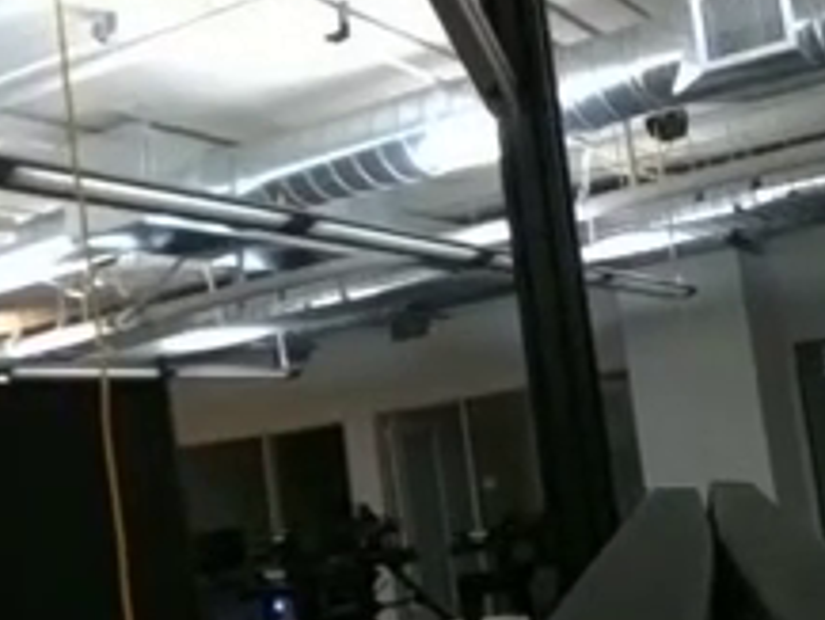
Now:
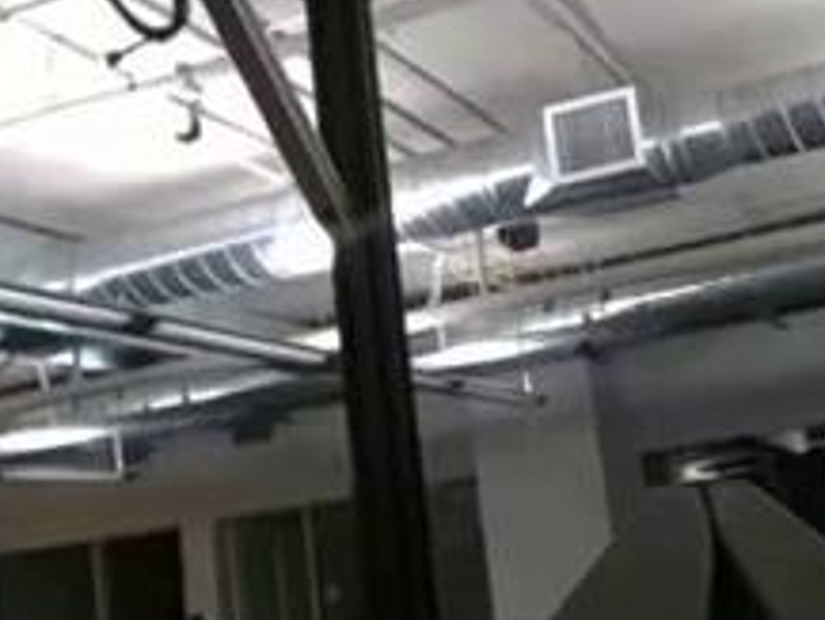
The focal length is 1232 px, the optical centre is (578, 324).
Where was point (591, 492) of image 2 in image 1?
[743, 383]
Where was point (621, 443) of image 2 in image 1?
[774, 333]
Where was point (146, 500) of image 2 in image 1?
[310, 395]
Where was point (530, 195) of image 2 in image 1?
[678, 83]
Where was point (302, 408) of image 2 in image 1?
[455, 305]
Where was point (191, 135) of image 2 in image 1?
[340, 34]
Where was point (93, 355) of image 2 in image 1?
[255, 257]
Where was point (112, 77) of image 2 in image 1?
out of view
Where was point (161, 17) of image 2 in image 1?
out of view
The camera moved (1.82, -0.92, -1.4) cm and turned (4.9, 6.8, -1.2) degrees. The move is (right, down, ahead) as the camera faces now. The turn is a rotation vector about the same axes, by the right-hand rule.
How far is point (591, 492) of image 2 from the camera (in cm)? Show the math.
Same point in image 1: (743, 383)
Lens distortion: small
Without the rotation = (743, 383) rotated by (-4.9, -6.8, 1.2) degrees = (594, 490)
Shift in x = 594 − 591 = 3 px, too small to triangulate
Depth ≈ 530.0 cm
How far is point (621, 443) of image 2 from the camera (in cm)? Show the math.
Same point in image 1: (774, 333)
Lens distortion: small
Without the rotation = (774, 333) rotated by (-4.9, -6.8, 1.2) degrees = (625, 441)
Shift in x = 625 − 621 = 4 px, too small to triangulate
Depth ≈ 534.2 cm
